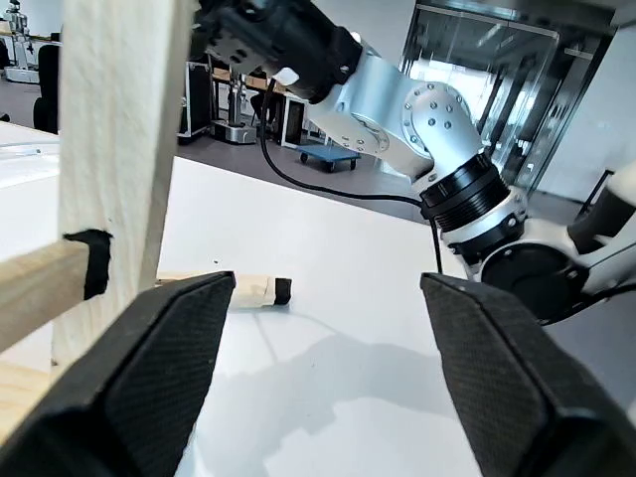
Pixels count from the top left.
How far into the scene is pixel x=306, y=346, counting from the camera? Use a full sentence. The z-distance from the camera to pixel x=306, y=346 is 29.3 centimeters.
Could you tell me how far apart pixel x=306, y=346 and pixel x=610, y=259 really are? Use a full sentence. The straight-line distance between pixel x=306, y=346 and pixel x=610, y=259 is 25.0 centimeters.
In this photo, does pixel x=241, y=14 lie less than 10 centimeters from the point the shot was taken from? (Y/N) N.
